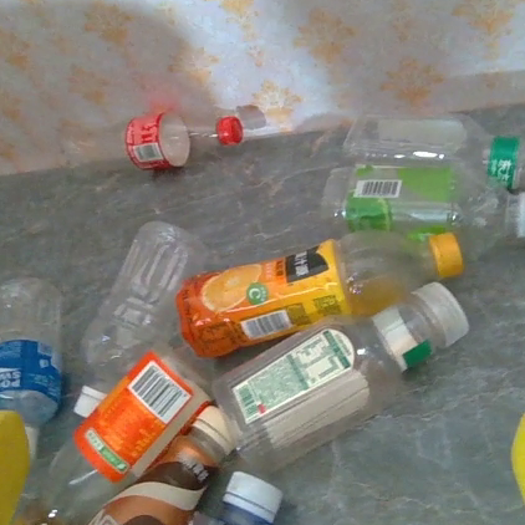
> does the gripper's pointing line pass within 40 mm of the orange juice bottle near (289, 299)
no
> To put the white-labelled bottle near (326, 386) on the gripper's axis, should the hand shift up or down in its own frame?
down
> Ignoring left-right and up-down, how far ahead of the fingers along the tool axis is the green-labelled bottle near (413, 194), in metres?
about 0.264 m
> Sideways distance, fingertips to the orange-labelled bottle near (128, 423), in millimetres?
91 mm to the left
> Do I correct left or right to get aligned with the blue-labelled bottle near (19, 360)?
left
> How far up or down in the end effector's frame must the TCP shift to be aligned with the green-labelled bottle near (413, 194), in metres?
0.044 m down
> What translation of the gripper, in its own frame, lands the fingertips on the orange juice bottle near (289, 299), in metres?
0.014 m to the right, 0.105 m down, 0.219 m forward
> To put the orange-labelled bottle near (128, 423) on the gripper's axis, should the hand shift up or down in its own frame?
down
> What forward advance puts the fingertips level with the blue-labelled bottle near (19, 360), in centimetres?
about 23.7 cm
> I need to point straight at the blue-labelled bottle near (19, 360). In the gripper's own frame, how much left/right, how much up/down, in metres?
0.197 m to the left, 0.172 m down
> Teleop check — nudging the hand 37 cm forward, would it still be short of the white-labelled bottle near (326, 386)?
no
